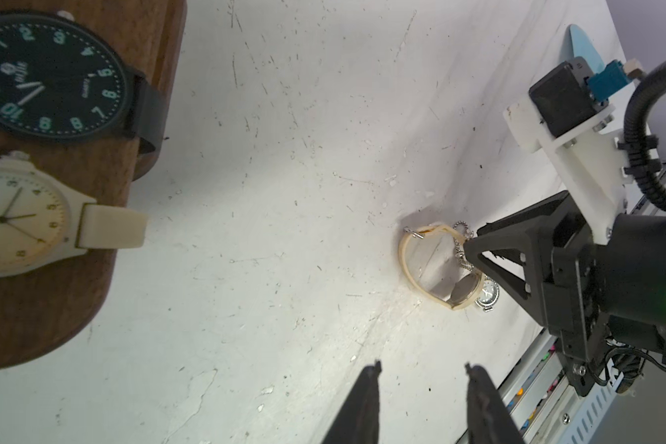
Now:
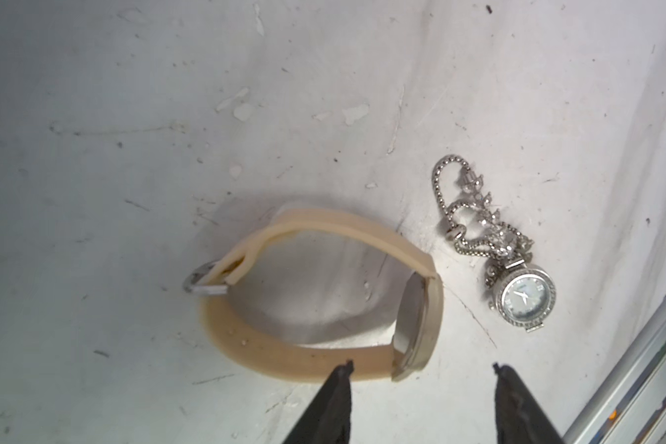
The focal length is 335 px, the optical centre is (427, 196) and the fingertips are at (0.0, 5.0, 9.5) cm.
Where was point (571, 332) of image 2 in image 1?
[502, 325]
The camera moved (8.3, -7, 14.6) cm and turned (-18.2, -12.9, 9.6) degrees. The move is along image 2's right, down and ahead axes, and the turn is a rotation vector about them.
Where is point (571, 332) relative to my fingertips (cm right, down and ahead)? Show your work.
In image 1: (502, 325)
Lens distortion: small
Corrected for the turn = (502, 325) rotated by (18.2, 12.9, -9.6) degrees = (592, 198)
Disparity in y = 198 - 332 = -134 px
Pixels from centre = 198 - 196 = 2 px
Depth = (focal length * move down - pixels from centre * move ahead) / disparity = (335 * (-7) - 2 * 14.6) / (-134) = (-2345 - 29.2) / (-134) = -2374.2 / (-134) = 17.7 cm
Right of the camera ≈ 7.6 cm
Down from the camera ≈ 6.7 cm
Offset = (right, down, depth) - fingertips = (7.6, 6.7, 17.7) - (0.0, 5.0, 9.5) = (7.6, 1.7, 8.2) cm
Would closing now pinch that exact spot? no
